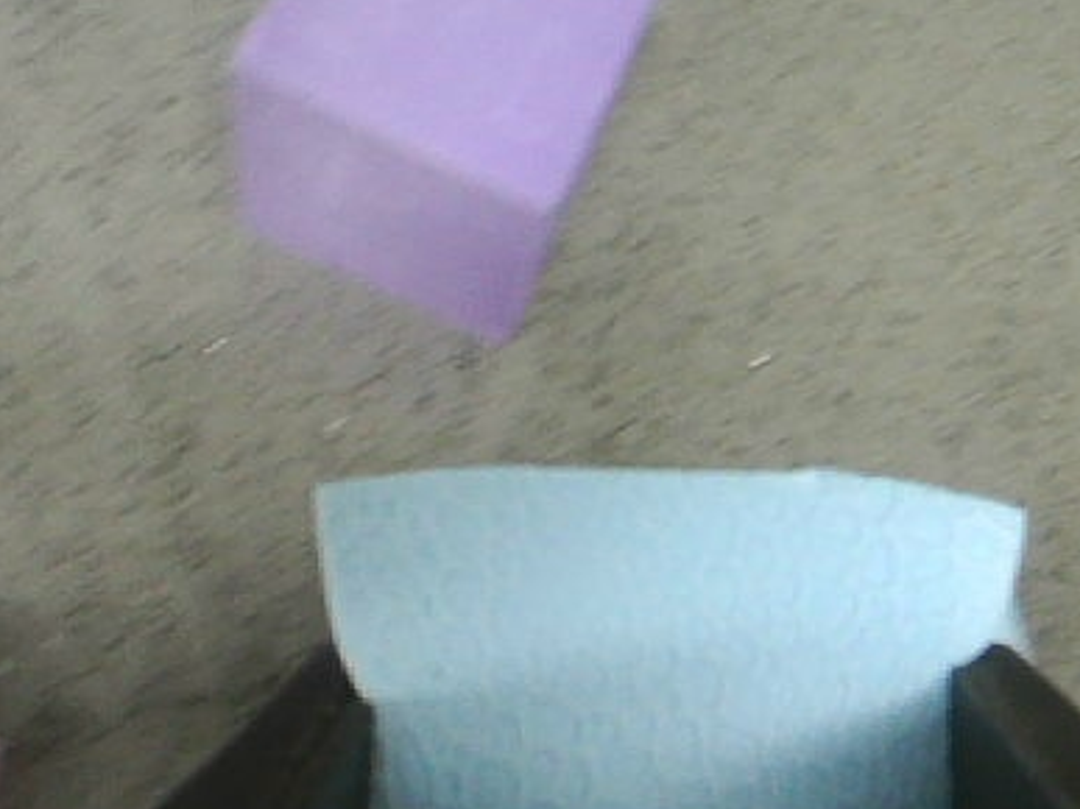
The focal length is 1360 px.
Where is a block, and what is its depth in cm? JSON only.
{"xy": [439, 51], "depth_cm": 23.7}
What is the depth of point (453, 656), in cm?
10.7
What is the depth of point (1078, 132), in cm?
34.7
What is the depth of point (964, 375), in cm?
31.4
